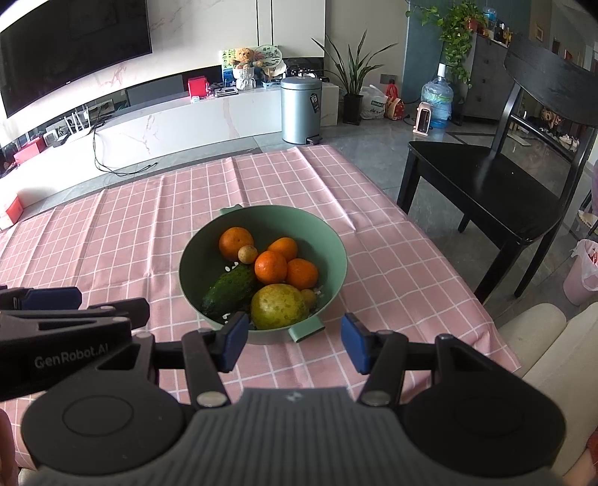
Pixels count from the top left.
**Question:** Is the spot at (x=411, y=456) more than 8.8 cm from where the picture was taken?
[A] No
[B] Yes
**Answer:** [A] No

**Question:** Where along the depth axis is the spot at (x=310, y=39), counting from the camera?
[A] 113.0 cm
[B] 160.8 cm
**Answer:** [B] 160.8 cm

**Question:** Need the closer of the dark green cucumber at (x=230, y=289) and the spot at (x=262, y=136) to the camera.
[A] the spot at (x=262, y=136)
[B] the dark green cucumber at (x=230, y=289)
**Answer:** [B] the dark green cucumber at (x=230, y=289)

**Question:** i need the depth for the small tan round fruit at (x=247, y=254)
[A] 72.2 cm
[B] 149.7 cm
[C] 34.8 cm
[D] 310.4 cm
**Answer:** [C] 34.8 cm

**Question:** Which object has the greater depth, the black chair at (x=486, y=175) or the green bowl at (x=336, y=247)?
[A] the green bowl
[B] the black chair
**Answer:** [B] the black chair

